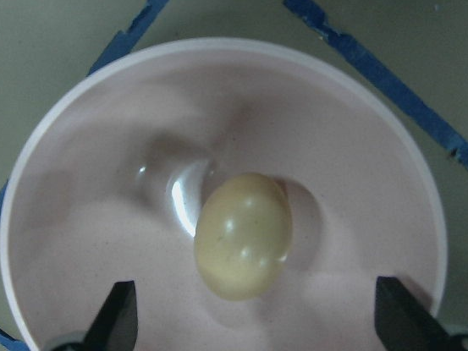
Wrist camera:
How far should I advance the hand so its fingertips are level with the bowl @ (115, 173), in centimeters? Roughly 1.9 cm ahead of the tips.
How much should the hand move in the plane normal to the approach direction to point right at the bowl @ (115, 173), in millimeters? Aligning the claw with the bowl @ (115, 173) in gripper coordinates takes 60 mm to the left and 45 mm up.
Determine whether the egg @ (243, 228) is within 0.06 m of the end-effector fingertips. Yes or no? Yes.
